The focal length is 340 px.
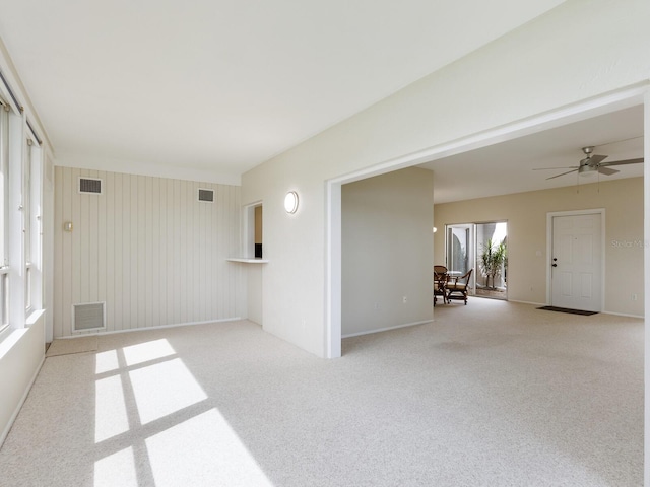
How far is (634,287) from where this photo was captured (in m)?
6.36

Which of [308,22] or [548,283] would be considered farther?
[548,283]

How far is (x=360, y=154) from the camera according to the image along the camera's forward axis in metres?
3.43

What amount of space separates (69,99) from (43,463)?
2.95 metres

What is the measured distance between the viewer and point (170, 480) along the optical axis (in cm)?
191

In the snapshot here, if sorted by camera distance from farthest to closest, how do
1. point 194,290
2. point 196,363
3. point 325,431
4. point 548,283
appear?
point 548,283 > point 194,290 > point 196,363 > point 325,431

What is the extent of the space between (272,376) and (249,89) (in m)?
2.72

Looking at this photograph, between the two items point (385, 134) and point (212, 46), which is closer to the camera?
point (212, 46)

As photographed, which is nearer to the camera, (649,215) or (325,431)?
(649,215)

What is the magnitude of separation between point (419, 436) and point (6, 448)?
2710 millimetres

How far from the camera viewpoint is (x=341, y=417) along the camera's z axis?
262 cm

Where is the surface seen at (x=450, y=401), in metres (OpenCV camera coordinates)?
(1.06, 1.34, 2.90)

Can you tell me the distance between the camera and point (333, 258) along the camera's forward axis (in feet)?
13.0

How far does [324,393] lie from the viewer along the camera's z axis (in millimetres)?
3051

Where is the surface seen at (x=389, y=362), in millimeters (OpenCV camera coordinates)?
(723, 1338, 3846)

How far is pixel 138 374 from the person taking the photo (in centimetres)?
348

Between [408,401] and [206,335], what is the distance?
3276 millimetres

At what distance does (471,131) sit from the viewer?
236cm

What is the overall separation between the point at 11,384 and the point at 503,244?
10407 millimetres

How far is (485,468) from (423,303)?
394 centimetres

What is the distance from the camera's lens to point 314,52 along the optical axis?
2408 millimetres

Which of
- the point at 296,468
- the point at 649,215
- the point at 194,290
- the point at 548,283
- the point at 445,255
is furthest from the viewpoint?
the point at 445,255

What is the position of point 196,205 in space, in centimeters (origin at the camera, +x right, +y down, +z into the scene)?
(-222, -66, 591)
